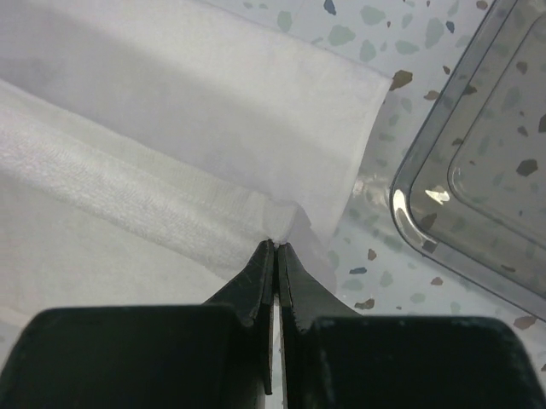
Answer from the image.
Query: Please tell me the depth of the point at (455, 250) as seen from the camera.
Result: Roughly 12.3 in from the viewpoint.
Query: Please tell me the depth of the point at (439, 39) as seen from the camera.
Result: Roughly 11.7 in from the viewpoint.
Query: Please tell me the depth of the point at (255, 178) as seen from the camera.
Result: Roughly 11.6 in from the viewpoint.
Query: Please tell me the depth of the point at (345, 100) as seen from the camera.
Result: Roughly 11.5 in from the viewpoint.
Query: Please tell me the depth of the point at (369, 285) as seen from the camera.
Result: Roughly 12.6 in from the viewpoint.
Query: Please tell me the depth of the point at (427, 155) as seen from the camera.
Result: Roughly 12.1 in from the viewpoint.
